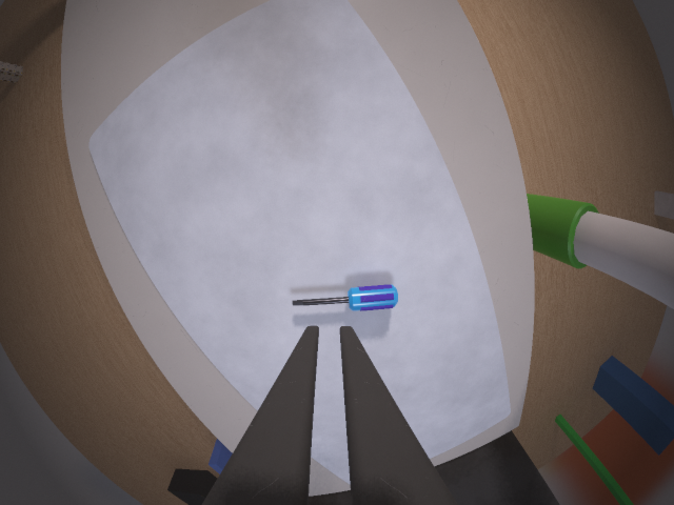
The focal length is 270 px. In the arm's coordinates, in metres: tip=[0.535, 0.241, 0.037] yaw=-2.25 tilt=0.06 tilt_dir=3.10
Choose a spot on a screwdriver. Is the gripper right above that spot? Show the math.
Screwdriver: at (360, 298)
Where the gripper would land: (325, 262)
Offset right in the image: about 0.031 m
Offset up in the image: about -0.028 m
Image right, in the arm's axes = (cos(yaw), sin(yaw)) = (cos(-2.25), sin(-2.25)) = (-0.628, -0.778)
Image up, in the arm's axes = (-sin(yaw), cos(yaw)) = (0.778, -0.628)
Move = offset right * image right + offset up * image up = 0.031 * (-0.628, -0.778) + (-0.028) * (0.778, -0.628) = (-0.041, -0.007) m
Goal = tip + move = (0.535, 0.241) + (-0.041, -0.007) = (0.494, 0.234) m
Distance to move = sqrt((-0.041)^2 + (-0.007)^2) = 0.042 m
Lined up (within 0.02 m)? 0.042 >= 0.02, so no
